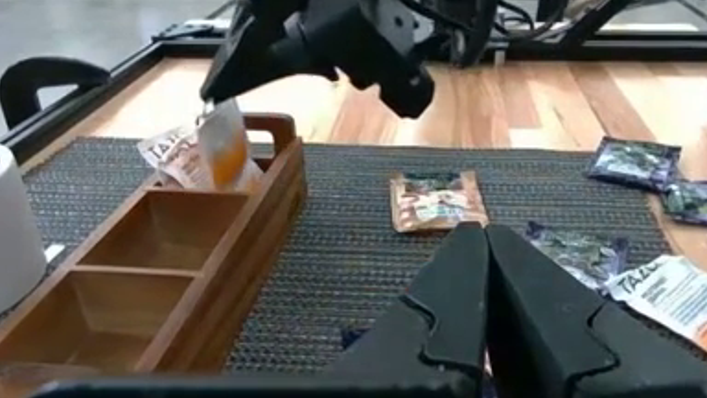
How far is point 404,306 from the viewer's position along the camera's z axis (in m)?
0.072

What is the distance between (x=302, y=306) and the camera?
1.156 feet

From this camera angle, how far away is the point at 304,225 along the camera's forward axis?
1.397ft

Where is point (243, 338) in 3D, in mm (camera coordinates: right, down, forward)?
(-57, 73, 335)

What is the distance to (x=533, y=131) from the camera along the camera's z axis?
0.536m

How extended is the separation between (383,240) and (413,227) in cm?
2.2

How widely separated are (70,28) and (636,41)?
3155 millimetres

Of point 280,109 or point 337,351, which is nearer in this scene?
point 337,351

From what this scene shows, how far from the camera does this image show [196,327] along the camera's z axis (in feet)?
0.948

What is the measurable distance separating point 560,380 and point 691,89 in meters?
0.660

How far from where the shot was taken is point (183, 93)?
676 mm

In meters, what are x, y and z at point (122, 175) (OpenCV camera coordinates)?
(-0.184, -0.020, 0.512)

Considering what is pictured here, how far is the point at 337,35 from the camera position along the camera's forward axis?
0.289 m

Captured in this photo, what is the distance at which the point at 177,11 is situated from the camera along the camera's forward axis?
3418 millimetres

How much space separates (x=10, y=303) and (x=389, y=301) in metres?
0.216

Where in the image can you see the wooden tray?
(122, 275)

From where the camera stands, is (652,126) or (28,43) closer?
(652,126)

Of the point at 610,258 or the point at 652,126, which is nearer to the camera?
the point at 610,258
